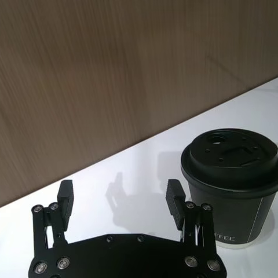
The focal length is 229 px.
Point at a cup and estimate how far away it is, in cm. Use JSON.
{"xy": [231, 185], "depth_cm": 18.4}
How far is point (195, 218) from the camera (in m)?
0.148
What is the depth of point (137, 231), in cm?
28.2
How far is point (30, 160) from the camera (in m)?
0.368
